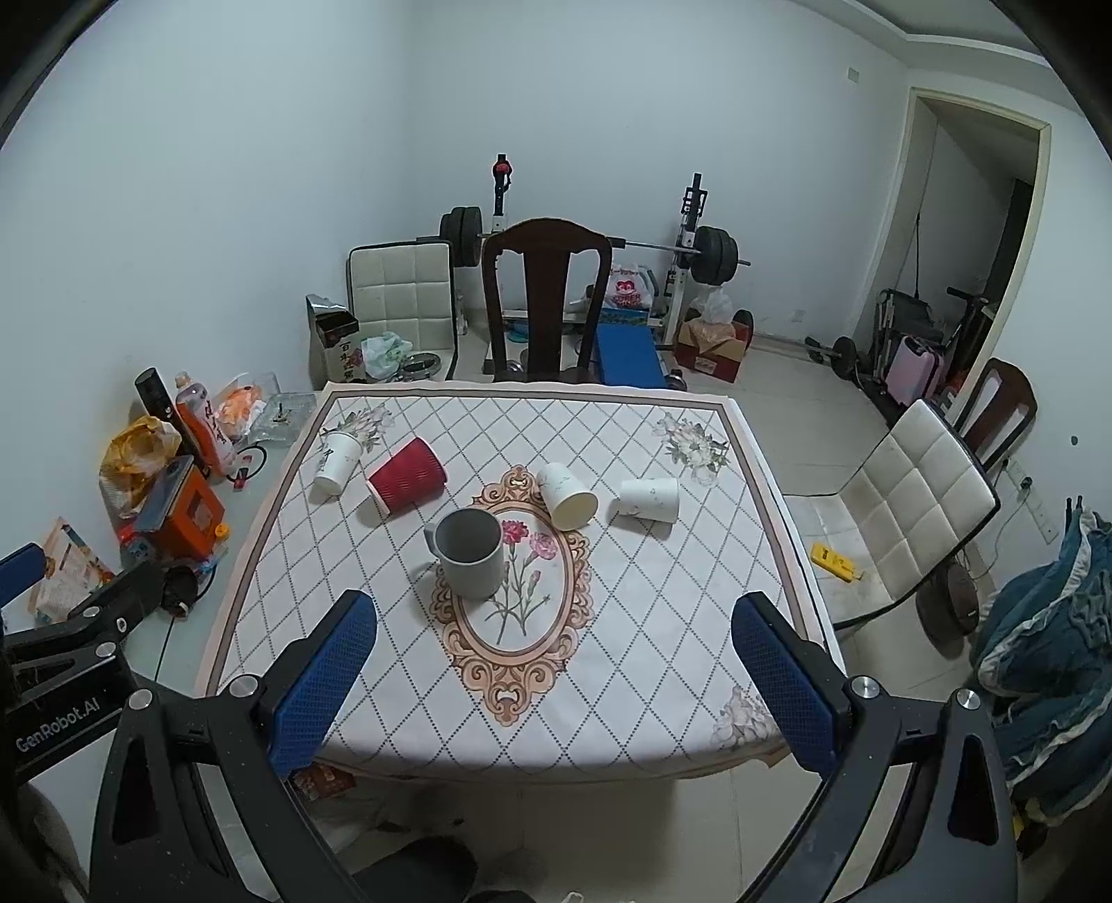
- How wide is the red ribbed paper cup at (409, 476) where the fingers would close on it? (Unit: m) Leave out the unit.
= 0.116
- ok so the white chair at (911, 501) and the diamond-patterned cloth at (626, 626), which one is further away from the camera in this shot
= white chair
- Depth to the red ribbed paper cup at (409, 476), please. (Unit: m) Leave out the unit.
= 0.615
